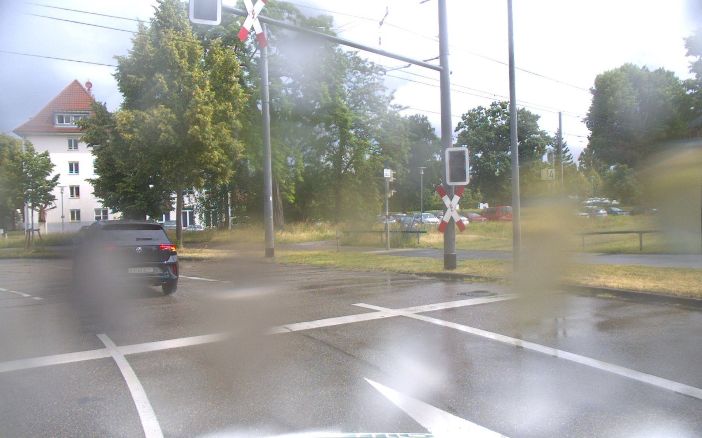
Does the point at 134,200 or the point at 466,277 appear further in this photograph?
the point at 134,200

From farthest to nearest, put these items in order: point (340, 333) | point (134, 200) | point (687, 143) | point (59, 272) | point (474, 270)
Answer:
point (134, 200), point (474, 270), point (59, 272), point (687, 143), point (340, 333)

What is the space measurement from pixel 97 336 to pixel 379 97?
35427 mm

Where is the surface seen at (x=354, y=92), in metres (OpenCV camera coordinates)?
(-0.20, -8.68, 43.46)

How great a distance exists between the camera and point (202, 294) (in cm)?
1156

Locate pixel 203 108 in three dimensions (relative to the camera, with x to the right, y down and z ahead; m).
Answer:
(-6.40, -4.25, 24.62)

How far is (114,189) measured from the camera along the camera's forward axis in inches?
1549

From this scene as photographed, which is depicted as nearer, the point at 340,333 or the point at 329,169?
the point at 340,333

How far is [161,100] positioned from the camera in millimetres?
28814

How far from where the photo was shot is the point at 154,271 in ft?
37.6

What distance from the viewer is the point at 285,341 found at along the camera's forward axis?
735 cm

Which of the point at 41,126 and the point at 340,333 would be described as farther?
the point at 41,126

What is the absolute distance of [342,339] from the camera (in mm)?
7344

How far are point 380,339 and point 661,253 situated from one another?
47.9 ft

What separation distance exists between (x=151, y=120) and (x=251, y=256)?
275 inches

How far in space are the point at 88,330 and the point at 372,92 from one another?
36.5m

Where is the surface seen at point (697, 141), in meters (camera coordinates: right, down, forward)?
(5.71, -1.19, 9.92)

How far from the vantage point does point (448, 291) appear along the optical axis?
12013 millimetres

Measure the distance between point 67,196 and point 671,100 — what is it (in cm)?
6677

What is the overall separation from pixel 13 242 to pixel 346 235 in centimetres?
2414

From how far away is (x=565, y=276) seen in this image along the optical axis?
12.7 metres

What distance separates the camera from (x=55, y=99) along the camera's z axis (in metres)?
72.6

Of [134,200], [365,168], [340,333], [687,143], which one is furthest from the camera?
[365,168]
